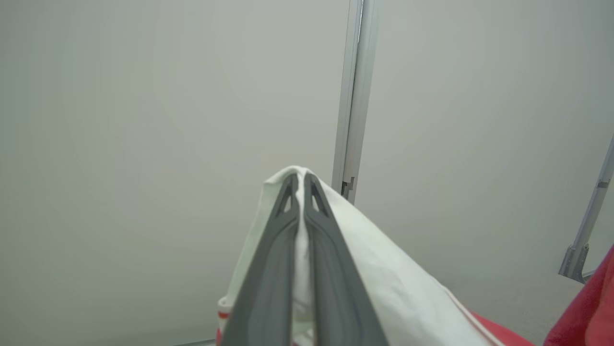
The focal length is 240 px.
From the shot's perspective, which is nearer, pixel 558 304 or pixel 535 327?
pixel 535 327

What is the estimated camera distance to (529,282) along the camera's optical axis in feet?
1.49

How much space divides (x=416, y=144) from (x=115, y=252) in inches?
29.41

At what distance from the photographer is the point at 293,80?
49.4cm

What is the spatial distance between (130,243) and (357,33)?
0.67 m

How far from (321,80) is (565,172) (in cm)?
99.4

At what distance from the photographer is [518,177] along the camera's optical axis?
755 millimetres

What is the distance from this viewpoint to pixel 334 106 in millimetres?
533

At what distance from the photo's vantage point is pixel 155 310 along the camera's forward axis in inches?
21.42

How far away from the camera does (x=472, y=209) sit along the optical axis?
28.98 inches

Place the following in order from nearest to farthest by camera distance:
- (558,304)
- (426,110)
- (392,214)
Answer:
(558,304) < (426,110) < (392,214)

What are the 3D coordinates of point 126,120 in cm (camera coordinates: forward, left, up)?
(43.0, 33.8, 8.6)

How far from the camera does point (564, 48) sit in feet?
2.18

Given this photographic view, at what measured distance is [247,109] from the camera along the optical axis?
1.586 ft

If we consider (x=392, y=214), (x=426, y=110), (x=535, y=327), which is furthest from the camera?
(x=392, y=214)

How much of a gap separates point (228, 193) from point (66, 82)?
1.142ft

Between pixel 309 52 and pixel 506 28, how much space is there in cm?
54.8

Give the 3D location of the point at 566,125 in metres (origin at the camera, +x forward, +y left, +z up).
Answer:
(0.754, -0.882, 0.142)

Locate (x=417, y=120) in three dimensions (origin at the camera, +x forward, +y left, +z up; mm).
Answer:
(597, -281, 119)

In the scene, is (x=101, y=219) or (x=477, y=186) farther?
(x=477, y=186)

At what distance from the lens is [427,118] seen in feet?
1.98

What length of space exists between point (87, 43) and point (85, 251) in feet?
1.34

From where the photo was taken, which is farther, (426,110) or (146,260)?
(426,110)
